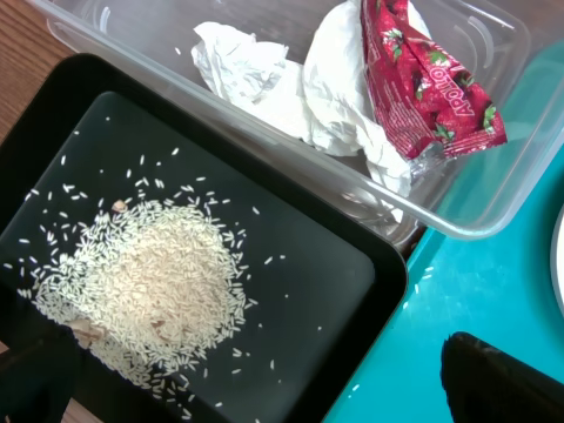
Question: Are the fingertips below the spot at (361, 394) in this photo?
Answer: No.

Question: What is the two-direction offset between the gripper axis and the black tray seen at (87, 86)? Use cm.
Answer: It's 12.9cm to the left and 3.2cm up in the gripper's frame.

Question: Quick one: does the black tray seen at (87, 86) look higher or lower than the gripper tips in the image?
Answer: In the image, the black tray seen at (87, 86) appears higher than the gripper tips.

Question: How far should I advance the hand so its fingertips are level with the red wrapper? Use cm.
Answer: 14.3cm or so.

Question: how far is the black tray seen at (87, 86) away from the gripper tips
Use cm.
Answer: Close to 25.9cm.

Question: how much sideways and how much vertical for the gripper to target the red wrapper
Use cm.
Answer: Go 9.5cm to the right and 3.2cm up.

